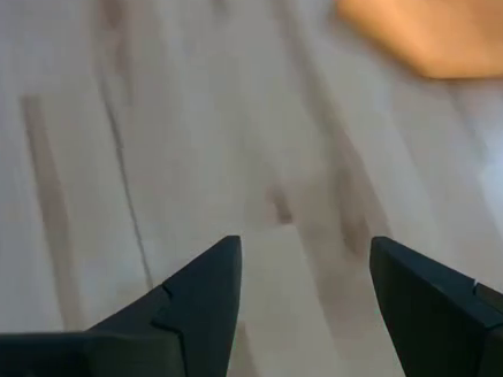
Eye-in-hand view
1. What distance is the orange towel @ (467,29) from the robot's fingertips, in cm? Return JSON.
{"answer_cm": 23.3}
